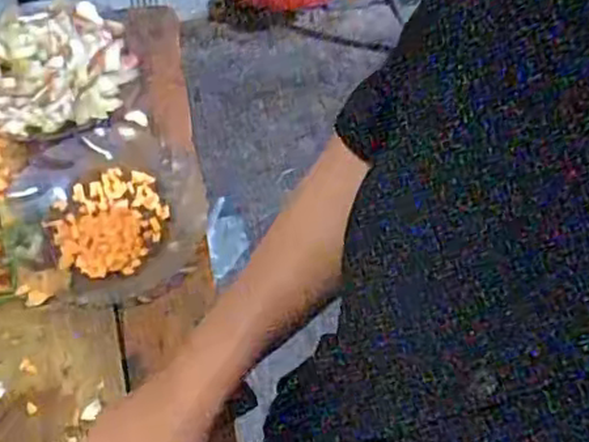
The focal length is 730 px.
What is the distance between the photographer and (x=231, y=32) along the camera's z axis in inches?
69.80

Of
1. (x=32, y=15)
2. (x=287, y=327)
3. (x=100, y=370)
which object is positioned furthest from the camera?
(x=32, y=15)

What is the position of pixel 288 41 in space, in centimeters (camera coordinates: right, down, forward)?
(-1.6, -44.7, 181.2)

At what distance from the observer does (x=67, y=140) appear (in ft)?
2.24

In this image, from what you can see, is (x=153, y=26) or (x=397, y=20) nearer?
(x=153, y=26)

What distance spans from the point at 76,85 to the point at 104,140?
6.7cm

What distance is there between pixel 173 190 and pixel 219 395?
279 millimetres

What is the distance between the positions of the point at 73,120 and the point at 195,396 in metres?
0.36

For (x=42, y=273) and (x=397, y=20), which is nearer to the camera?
(x=42, y=273)

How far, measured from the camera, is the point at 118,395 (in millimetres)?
581

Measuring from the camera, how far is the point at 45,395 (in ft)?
1.90

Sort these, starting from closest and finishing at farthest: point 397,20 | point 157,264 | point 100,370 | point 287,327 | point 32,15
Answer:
point 287,327, point 100,370, point 157,264, point 32,15, point 397,20

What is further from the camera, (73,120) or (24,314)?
(73,120)

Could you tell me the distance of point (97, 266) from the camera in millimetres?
640

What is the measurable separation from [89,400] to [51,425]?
3.4 centimetres

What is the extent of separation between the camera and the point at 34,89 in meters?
0.69

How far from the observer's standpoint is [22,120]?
2.269 feet

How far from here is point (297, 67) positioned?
1804 mm

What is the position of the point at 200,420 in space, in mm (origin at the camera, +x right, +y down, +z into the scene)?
(-58, 123, 449)

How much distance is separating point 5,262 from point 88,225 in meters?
0.08

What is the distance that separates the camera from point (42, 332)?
1.978 feet

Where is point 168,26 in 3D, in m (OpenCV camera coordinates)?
(-0.139, -0.215, 0.792)

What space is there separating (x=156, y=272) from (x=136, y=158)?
120 mm
